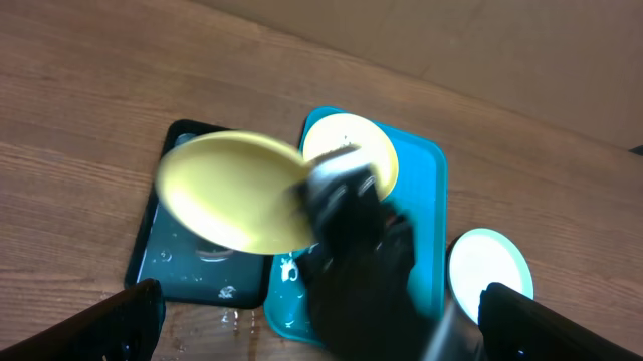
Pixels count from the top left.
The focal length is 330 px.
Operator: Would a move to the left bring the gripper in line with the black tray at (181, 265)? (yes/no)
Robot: Yes
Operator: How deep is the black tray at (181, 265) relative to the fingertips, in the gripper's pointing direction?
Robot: 0.296 m
